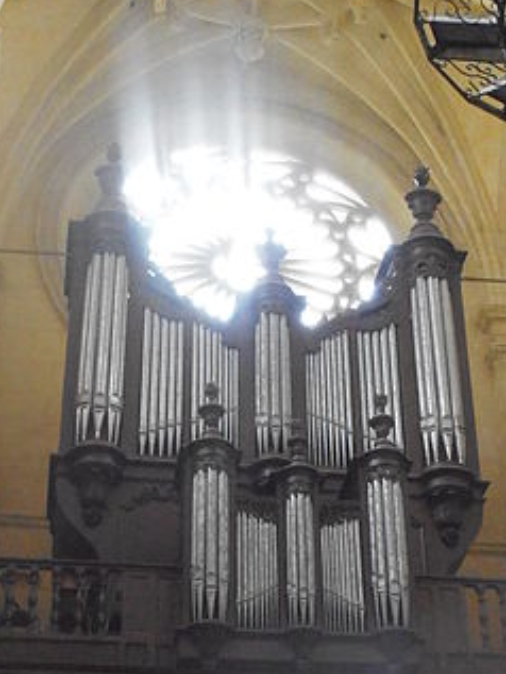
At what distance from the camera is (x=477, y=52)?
7.40 meters

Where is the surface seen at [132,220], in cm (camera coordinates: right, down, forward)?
(-105, -102, 1312)

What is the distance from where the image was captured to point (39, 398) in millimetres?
15075

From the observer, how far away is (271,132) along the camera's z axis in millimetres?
17869

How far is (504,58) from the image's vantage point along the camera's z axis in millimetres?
7441

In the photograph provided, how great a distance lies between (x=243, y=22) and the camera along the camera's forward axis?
17277 mm

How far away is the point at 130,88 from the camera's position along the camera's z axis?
17439 millimetres

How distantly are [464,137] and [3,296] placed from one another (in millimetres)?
5576

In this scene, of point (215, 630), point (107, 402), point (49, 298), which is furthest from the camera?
point (49, 298)

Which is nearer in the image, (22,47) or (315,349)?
(315,349)

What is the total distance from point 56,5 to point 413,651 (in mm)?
9411

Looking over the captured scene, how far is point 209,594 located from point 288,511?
1.01m

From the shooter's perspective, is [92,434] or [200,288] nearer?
[92,434]

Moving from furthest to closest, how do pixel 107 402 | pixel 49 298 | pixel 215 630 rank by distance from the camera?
pixel 49 298 > pixel 107 402 > pixel 215 630

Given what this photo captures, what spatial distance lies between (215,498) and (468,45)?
4283mm

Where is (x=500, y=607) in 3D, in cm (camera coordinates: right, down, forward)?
(179, 195, 1056)

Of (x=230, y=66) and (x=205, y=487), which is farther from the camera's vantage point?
(x=230, y=66)

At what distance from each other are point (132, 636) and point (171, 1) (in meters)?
9.15

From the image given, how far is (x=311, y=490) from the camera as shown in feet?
35.2

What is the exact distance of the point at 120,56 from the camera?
17207 mm

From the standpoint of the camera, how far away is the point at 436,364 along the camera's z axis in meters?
12.4

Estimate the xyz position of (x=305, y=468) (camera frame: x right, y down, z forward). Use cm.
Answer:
(38, 96, 1077)

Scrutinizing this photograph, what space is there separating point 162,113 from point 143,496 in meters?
7.46
